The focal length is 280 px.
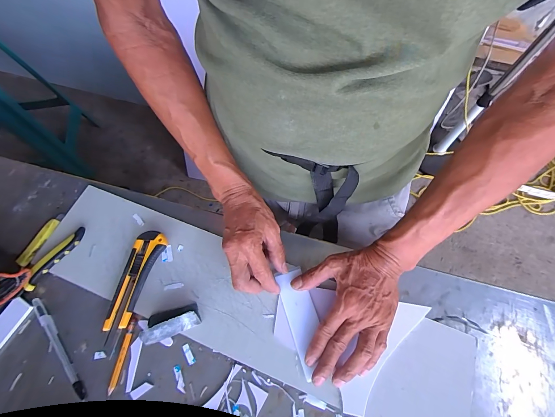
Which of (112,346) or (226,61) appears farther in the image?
(112,346)

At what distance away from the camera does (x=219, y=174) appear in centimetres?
37.7

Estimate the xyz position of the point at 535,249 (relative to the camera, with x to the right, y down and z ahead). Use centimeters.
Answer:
(107.1, 17.0, 118.1)

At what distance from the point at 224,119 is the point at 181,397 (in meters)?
0.350

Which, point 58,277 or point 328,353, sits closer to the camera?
point 328,353

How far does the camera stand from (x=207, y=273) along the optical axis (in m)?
0.406

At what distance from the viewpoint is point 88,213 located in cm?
44.6

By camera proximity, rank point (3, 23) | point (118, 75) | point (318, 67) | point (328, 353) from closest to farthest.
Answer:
point (318, 67), point (328, 353), point (3, 23), point (118, 75)

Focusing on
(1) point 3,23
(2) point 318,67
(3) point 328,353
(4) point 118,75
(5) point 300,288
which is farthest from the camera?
(4) point 118,75

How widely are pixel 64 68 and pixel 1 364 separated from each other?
141.5 centimetres

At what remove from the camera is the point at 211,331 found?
0.376 m

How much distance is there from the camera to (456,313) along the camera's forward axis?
383 mm

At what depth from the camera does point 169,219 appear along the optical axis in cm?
43.6

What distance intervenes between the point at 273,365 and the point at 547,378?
1.103 ft

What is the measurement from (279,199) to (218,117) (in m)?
0.158

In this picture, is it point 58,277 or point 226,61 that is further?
point 58,277

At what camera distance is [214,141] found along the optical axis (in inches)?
14.53

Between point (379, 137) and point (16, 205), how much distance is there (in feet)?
1.788

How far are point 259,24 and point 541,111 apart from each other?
0.254 metres

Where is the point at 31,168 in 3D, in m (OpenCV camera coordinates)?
(-0.416, -0.068, 0.483)

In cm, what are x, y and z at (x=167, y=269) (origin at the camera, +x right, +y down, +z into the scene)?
(-15.8, 8.7, 40.9)

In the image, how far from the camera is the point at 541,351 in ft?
1.189

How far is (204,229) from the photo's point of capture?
434 millimetres
